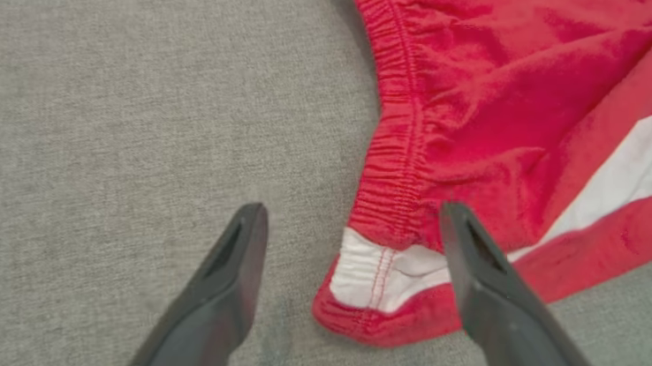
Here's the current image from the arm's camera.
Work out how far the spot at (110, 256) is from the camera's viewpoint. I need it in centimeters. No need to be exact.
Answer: 16
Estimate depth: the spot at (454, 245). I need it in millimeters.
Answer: 90
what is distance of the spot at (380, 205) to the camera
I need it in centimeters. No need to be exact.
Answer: 13
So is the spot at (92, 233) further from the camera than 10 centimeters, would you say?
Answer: yep
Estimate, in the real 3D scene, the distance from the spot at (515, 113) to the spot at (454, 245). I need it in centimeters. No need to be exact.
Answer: 9
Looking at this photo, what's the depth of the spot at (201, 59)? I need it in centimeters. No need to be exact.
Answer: 21
